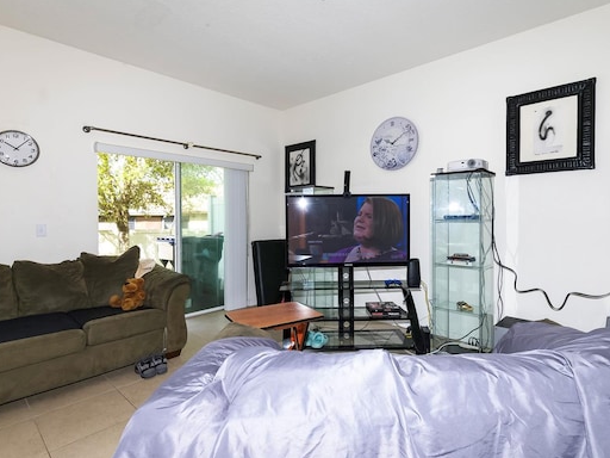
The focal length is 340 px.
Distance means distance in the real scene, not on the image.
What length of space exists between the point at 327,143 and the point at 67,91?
2676mm

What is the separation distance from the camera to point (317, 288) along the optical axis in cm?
325

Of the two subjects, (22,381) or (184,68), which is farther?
(184,68)

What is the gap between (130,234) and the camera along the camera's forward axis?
3914mm

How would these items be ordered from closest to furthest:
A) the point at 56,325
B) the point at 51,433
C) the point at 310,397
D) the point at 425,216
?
the point at 310,397
the point at 51,433
the point at 56,325
the point at 425,216

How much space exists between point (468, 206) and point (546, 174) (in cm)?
62

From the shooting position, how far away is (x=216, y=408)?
0.74 meters

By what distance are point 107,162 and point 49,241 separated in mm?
1013

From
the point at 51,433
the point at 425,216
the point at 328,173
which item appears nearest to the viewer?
the point at 51,433

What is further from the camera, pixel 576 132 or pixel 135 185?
pixel 135 185

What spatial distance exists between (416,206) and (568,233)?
1319 mm

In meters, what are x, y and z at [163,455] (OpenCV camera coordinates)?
(-0.29, 0.47, 0.72)

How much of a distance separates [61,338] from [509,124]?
3737mm

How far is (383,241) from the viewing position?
10.1 feet

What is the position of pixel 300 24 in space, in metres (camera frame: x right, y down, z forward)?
(-0.03, -1.59, 2.67)

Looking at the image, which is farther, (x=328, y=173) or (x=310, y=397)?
(x=328, y=173)

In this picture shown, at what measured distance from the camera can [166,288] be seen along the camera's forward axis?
292 centimetres

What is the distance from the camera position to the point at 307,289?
3332 millimetres

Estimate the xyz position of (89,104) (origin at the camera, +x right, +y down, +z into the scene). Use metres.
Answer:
(-2.00, -1.16, 3.26)

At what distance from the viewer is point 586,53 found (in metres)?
2.46

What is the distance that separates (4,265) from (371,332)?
301 centimetres

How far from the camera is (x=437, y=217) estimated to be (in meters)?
3.12

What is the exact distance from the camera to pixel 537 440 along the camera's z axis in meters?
0.70
